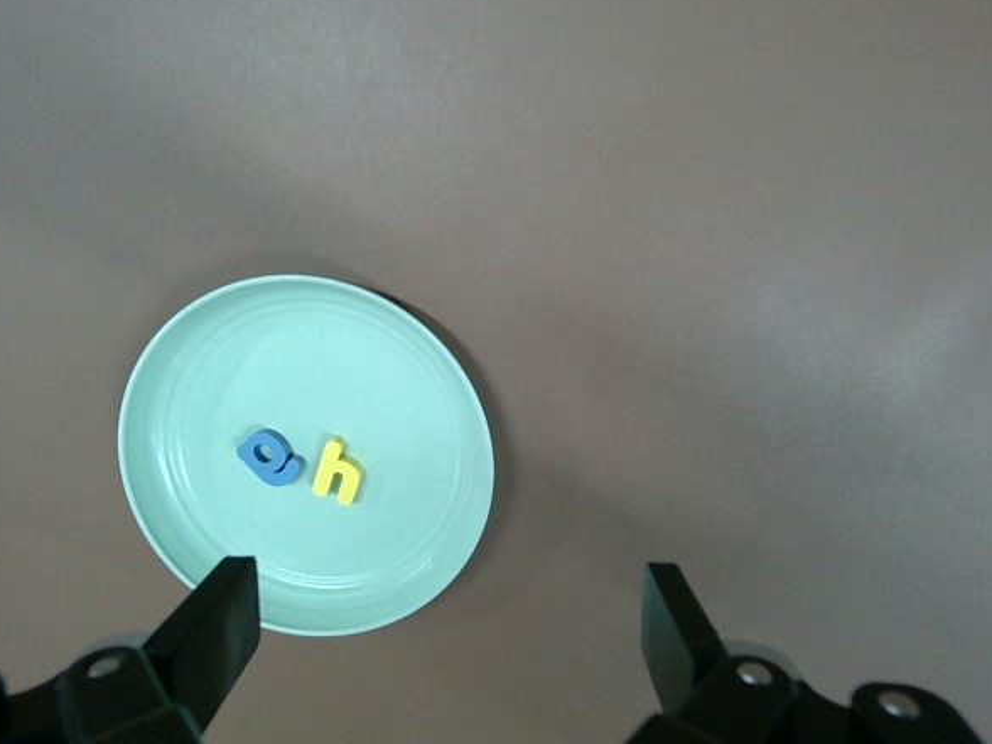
The lateral and vertical move bringing the gripper in line with the green plate seen at [404, 390] is 37mm to the left and 22mm up.
The approach depth from the fingertips to the green plate seen at [404, 390] is about 189mm.
